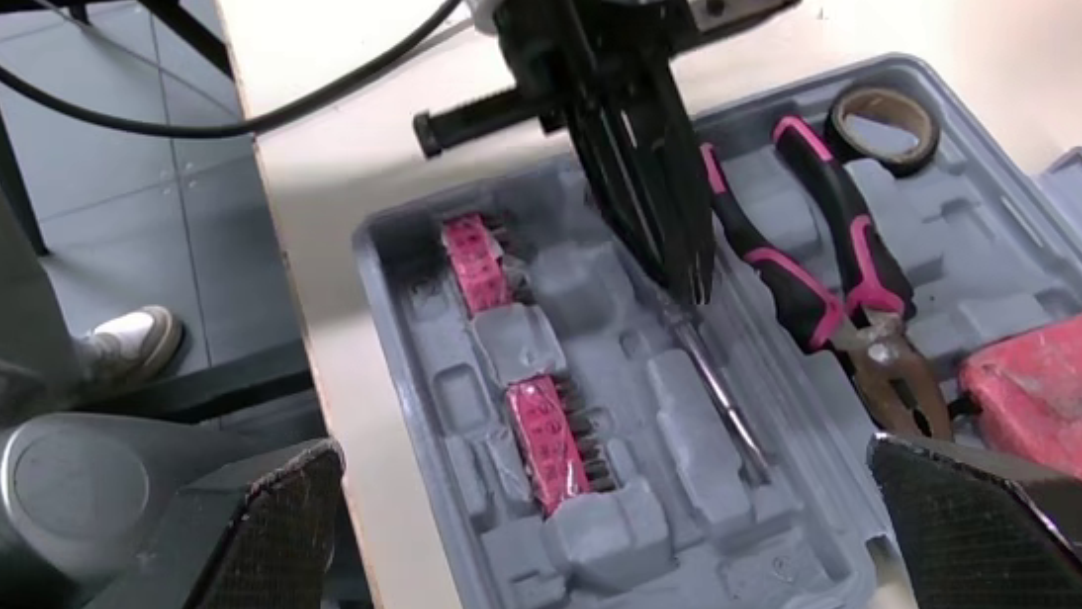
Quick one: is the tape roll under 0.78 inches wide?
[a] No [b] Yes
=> [a] No
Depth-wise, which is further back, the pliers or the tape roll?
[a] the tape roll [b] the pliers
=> [a] the tape roll
